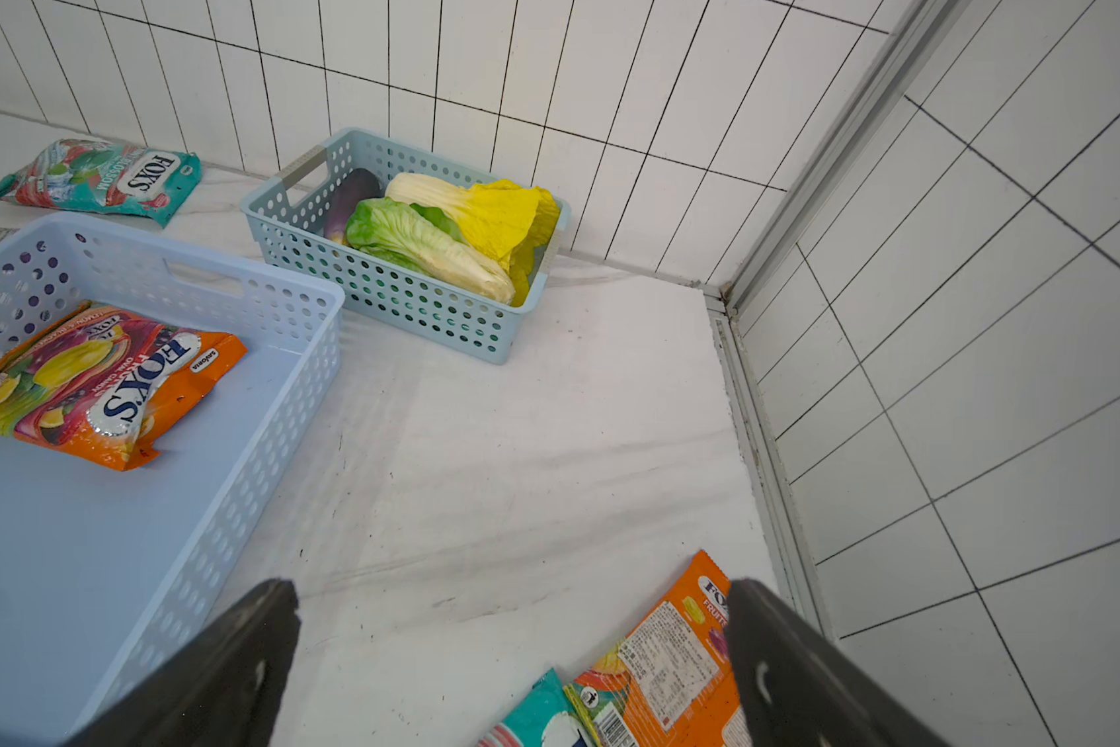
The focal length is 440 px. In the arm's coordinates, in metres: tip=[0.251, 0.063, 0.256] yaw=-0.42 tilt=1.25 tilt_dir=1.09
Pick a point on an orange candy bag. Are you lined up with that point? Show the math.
Orange candy bag: at (98, 387)
Going straight down, the gripper lands at: (435, 745)
Offset right in the image ≈ -0.279 m
Offset up in the image ≈ 0.180 m
Image right, in the arm's axes = (cos(yaw), sin(yaw)) = (cos(-0.42), sin(-0.42)) = (0.913, -0.408)
Image up, in the arm's axes = (-sin(yaw), cos(yaw)) = (0.408, 0.913)
Move = offset right × image right + offset up × image up = -0.279 × (0.913, -0.408) + 0.180 × (0.408, 0.913) = (-0.181, 0.278) m
Target = tip + move = (0.251, 0.063) + (-0.181, 0.278) = (0.070, 0.341) m
Length of the move = √((-0.181)² + 0.278²) = 0.332 m
Lined up (within 0.02 m)? 0.332 ≥ 0.02, so no
